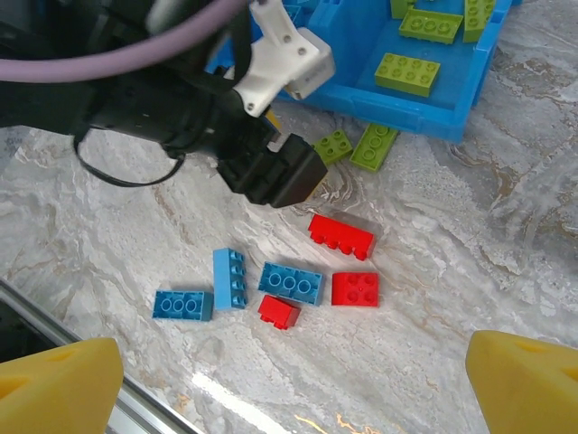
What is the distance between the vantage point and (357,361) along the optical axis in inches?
13.19

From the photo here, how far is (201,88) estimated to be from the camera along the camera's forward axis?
9.09 inches

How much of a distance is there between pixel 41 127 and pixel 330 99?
275 mm

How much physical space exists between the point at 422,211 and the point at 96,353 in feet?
1.094

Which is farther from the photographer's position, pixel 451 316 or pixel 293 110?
pixel 293 110

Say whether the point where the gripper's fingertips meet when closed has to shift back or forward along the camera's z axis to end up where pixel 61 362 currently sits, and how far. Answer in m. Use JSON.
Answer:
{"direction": "back", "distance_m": 0.017}

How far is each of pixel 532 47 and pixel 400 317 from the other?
32.4cm

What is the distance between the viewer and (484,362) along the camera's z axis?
0.086m

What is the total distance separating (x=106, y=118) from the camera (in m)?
0.201

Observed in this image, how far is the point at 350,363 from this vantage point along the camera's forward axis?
33.6 centimetres

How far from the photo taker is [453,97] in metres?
0.383

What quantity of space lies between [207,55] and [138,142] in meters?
0.361

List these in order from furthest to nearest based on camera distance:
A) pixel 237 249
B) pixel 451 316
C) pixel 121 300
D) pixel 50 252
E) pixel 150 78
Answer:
pixel 50 252 > pixel 121 300 > pixel 237 249 > pixel 451 316 > pixel 150 78

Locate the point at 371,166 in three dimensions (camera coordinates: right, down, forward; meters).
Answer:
(0.088, -0.055, 0.383)

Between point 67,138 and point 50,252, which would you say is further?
point 67,138

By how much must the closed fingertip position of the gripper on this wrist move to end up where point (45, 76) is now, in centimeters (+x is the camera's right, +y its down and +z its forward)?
(-10.8, -9.7, 5.9)

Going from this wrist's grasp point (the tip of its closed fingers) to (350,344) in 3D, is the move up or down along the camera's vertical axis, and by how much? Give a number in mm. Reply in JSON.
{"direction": "down", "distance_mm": 87}

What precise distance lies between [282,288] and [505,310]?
0.677 ft

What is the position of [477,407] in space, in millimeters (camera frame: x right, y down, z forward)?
(158, 160, 295)

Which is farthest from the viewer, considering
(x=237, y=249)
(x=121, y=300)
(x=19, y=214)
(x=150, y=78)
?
(x=19, y=214)

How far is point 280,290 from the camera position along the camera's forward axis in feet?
1.193

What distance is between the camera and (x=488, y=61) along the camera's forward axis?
29.1 centimetres

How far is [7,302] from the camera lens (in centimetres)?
49.4

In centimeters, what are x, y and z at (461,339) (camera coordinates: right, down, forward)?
(15.3, 10.9, 31.4)

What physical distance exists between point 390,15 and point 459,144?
19.9 cm

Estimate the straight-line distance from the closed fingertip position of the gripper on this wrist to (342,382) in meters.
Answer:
0.273

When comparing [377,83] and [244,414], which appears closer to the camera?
[244,414]
